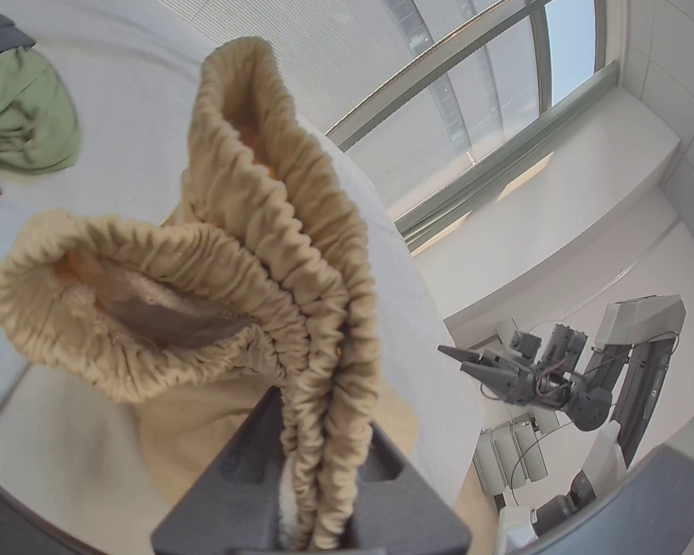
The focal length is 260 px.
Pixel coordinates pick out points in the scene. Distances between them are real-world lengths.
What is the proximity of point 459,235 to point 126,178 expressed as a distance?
7.201ft

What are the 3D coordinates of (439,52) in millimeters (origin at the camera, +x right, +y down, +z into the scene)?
(555, -1186, 1058)

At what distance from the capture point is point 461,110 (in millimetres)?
1408

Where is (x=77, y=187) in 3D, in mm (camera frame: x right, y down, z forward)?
(-211, -68, 125)

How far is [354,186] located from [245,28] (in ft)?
2.716

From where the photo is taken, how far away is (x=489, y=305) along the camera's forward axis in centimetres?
213.2

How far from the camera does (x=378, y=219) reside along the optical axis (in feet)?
3.505

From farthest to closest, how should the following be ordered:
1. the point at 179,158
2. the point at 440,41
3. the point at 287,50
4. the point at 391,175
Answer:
1. the point at 391,175
2. the point at 440,41
3. the point at 287,50
4. the point at 179,158

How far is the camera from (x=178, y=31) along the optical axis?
402 mm

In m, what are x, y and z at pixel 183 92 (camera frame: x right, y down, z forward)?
(-0.265, -0.309, 0.303)

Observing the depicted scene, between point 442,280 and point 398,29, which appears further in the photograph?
point 442,280

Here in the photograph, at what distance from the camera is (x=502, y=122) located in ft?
5.263

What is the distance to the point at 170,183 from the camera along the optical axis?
0.216 m

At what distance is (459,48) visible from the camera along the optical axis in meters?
1.010

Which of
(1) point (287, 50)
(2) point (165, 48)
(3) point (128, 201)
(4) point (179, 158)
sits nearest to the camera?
(3) point (128, 201)

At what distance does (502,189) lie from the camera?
1.909 m

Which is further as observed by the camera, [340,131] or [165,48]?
[340,131]

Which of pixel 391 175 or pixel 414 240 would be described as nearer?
pixel 391 175

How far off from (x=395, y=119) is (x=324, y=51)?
569 millimetres

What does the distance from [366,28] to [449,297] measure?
1.841m

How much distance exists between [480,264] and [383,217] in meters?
1.136

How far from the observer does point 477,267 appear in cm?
191.6

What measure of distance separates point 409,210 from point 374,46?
1.231 m
